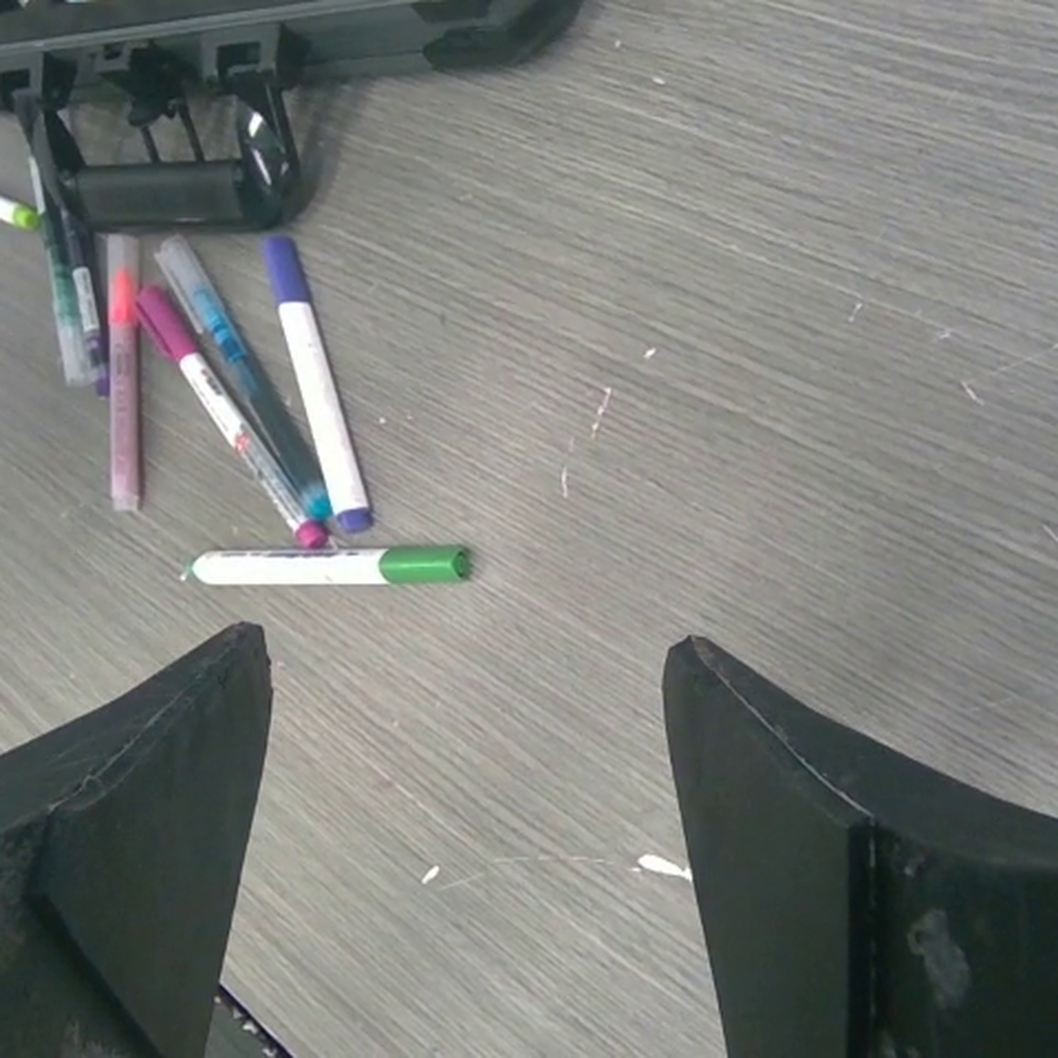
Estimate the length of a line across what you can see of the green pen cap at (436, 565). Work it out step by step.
Physical span ≈ 3.2 cm
Opposite edges: (380, 565), (468, 565)
Span in pixels = 468 - 380 = 88 px
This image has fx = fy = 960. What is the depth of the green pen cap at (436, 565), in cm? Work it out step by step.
Distance from the camera = focal length * physical span / span in pixels = 960 * 3.2 / 88 = 34.9 cm
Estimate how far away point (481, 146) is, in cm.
34.2
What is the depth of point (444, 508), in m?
0.341
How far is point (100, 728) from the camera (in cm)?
10.2
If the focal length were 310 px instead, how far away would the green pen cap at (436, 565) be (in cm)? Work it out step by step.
Distance from the camera = focal length * physical span / span in pixels = 310 * 3.2 / 88 = 11.3 cm
